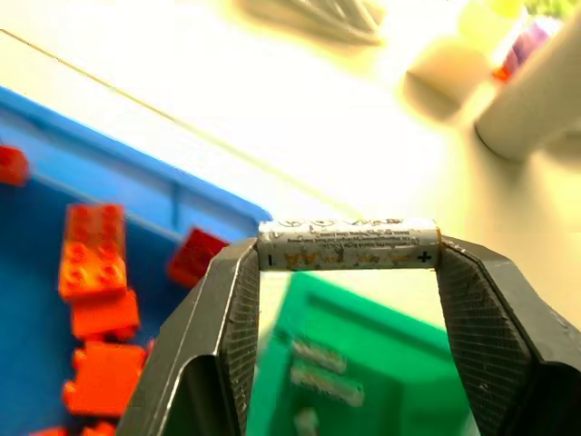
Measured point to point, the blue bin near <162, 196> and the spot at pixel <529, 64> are 0.345 metres apart.
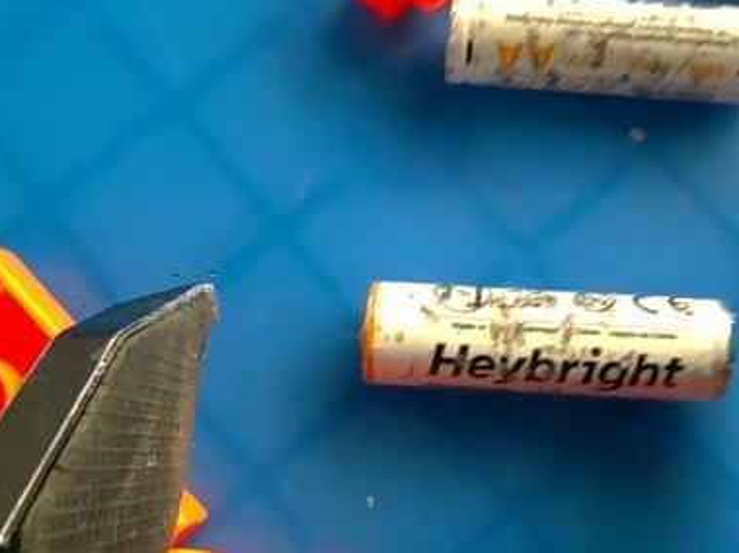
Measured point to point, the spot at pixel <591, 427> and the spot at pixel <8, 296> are 0.082 metres apart.
